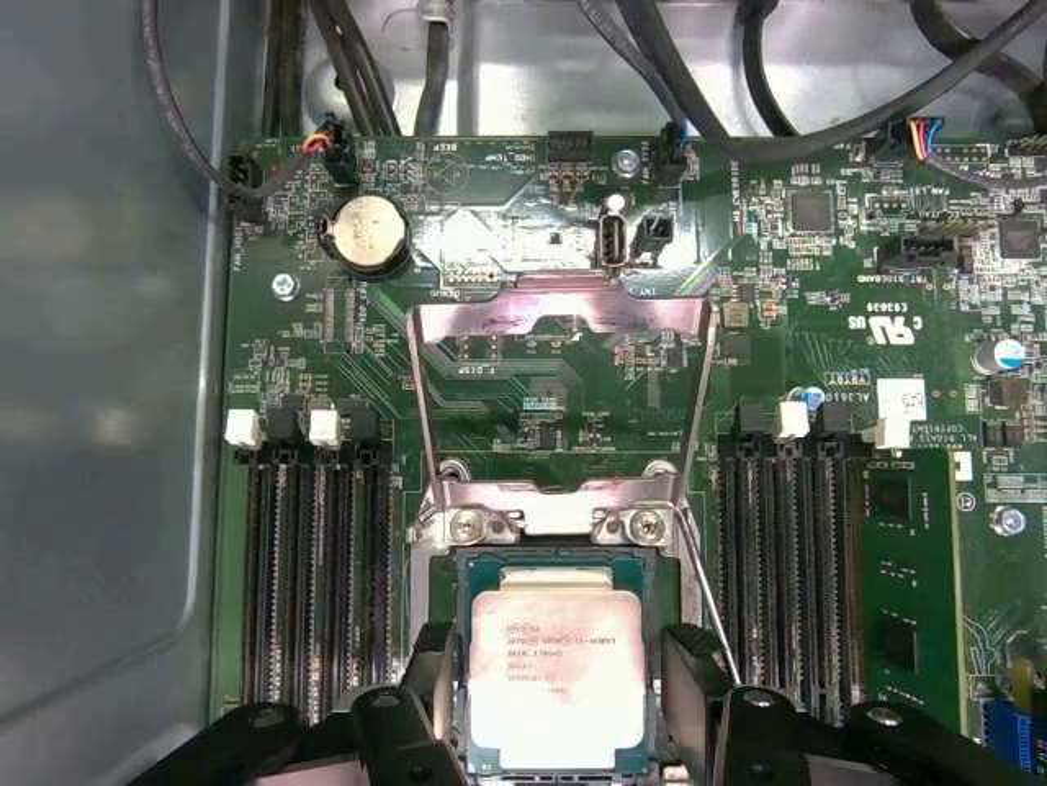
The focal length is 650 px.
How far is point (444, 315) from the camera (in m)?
0.174
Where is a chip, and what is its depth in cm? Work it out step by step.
Pixel: (1020, 230)
Edges: (1019, 216), (1019, 259)
Span in pixels = 259 − 216 = 43 px
Actual span ≈ 1.2 cm
Distance = focal length × actual span ÷ span in pixels = 650 × 1.2 ÷ 43 = 18.1 cm
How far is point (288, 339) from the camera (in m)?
0.178
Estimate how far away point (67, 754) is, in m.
0.121
